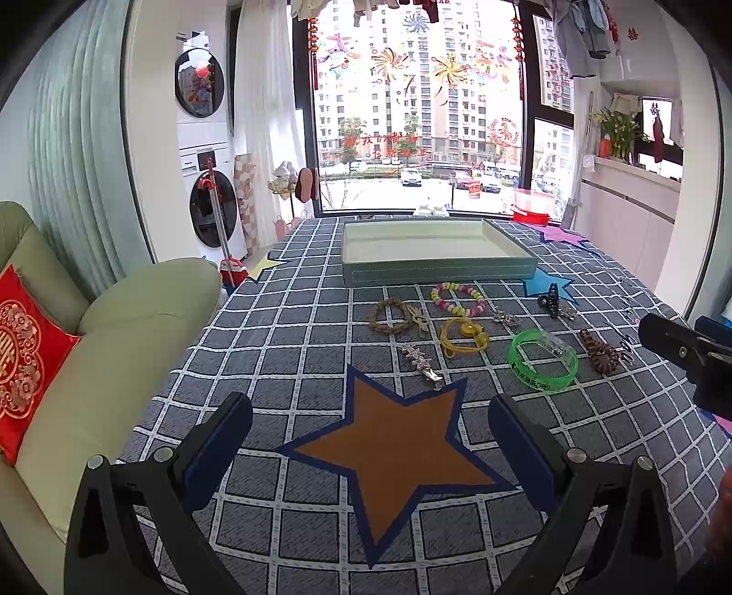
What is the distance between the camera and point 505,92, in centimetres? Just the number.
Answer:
151.5
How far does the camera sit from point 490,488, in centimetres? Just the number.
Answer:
14.4
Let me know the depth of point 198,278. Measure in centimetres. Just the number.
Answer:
59.3
